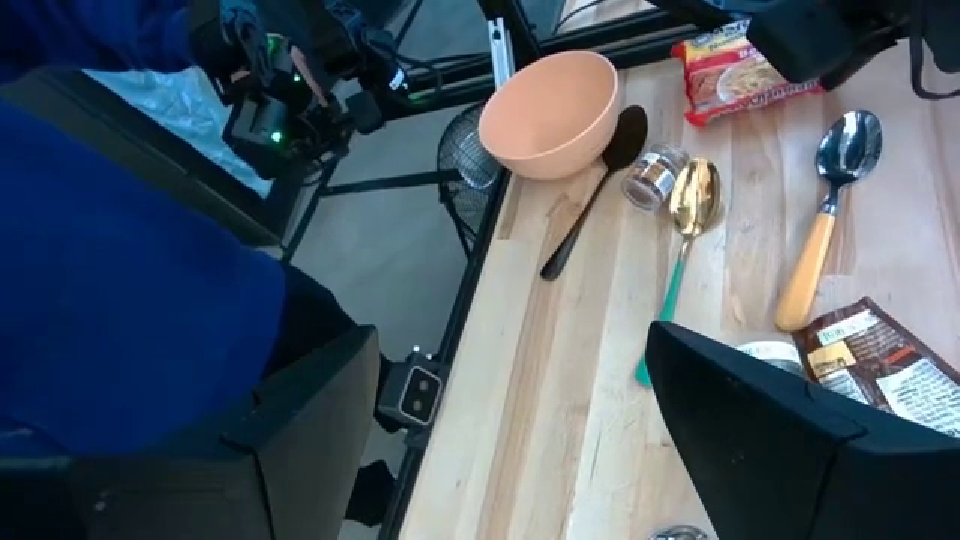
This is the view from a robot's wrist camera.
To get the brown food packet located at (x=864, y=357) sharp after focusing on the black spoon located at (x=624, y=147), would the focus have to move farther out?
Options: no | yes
no
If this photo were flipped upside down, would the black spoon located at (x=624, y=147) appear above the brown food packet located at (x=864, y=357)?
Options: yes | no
no
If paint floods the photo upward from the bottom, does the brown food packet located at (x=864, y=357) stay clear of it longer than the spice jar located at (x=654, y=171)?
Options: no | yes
no
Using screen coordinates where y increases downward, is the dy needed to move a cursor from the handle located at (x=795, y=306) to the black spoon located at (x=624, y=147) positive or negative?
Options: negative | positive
negative
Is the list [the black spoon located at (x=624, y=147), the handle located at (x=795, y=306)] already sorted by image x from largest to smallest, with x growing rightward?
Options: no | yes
no
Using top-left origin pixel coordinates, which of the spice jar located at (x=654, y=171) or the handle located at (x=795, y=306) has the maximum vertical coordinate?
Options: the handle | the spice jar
the handle
